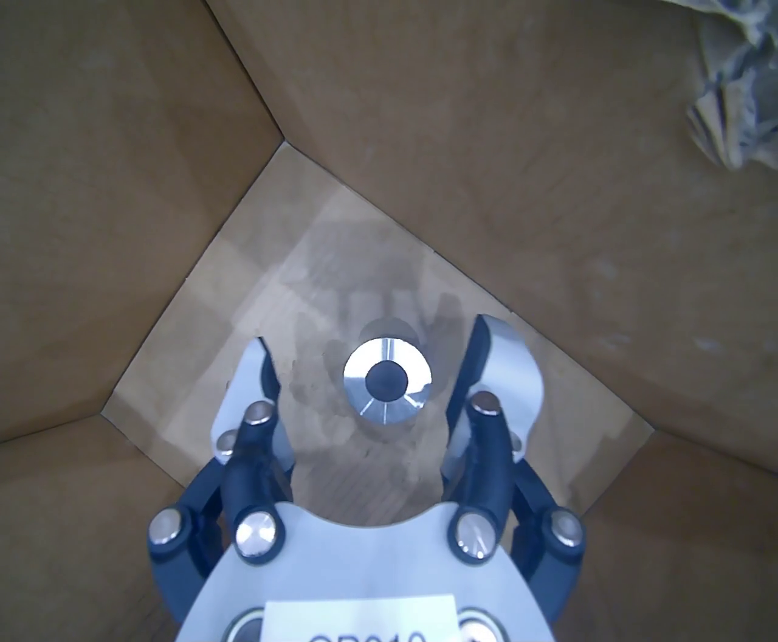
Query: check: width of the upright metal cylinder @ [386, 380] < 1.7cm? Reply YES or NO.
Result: NO
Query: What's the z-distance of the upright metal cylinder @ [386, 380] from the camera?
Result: The camera is 12.4cm from the upright metal cylinder @ [386, 380].
